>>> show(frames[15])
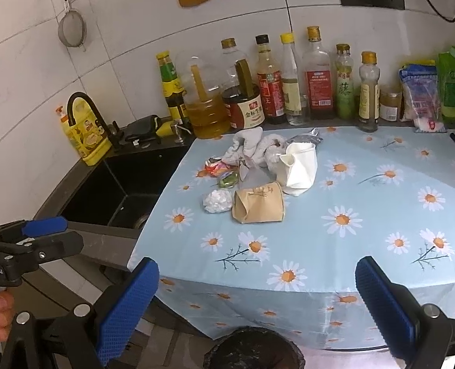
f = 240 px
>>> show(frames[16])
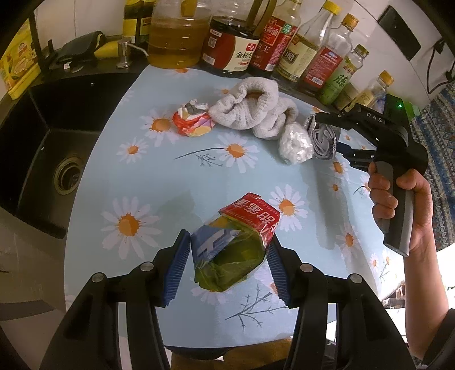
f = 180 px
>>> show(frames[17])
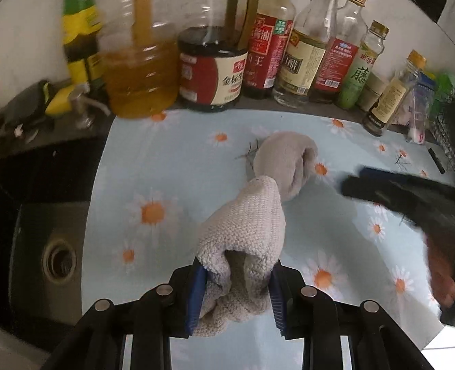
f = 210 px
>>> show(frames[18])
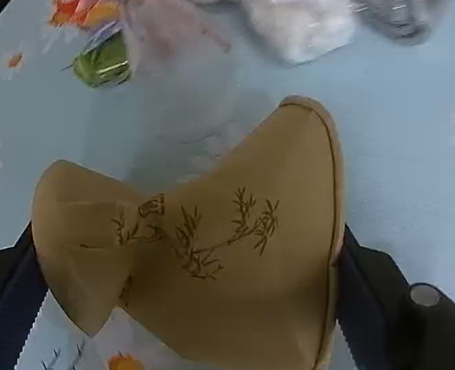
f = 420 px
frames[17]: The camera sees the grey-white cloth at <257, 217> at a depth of 9.9 cm.
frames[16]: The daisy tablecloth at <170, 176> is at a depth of 18.8 cm.
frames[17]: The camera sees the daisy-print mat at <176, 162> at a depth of 25.4 cm.
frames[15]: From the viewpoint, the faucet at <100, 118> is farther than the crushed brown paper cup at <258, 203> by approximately 35.3 cm.
